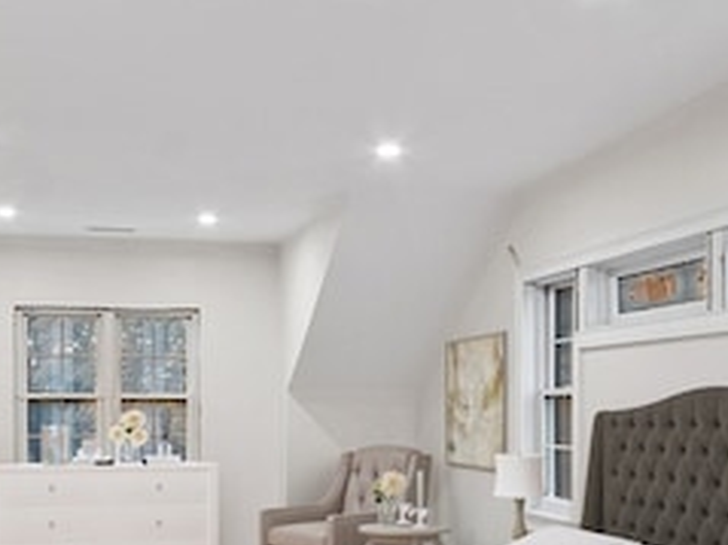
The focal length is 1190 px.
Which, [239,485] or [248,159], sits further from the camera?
[239,485]

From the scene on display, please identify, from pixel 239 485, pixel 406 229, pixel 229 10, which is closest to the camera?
pixel 229 10

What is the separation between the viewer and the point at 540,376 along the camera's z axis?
20.8 feet

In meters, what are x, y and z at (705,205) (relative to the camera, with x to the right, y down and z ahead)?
(1.29, -0.25, 4.57)

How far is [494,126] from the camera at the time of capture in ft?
16.8

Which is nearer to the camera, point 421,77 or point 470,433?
point 421,77

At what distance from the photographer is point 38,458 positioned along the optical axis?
26.5ft

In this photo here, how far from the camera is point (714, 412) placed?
168 inches

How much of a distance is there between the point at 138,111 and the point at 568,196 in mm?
2185

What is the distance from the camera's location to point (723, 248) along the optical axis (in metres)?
4.46

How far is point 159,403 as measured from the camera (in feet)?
27.3

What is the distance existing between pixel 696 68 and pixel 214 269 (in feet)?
15.6

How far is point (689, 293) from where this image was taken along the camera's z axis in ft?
16.2

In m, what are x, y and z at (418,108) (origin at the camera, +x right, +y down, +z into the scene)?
(0.22, -0.65, 4.83)

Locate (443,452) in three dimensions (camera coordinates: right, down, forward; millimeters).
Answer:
(509, 1162, 7595)

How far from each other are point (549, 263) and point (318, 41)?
7.90ft

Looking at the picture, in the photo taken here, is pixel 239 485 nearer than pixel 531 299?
No

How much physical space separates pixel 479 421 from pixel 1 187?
296cm

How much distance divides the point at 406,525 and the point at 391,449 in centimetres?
113

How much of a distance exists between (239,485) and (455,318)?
2.10 meters

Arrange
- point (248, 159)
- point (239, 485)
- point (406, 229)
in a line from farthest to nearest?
point (239, 485)
point (406, 229)
point (248, 159)

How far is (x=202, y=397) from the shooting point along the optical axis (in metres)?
8.29

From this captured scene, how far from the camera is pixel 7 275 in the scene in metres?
8.05
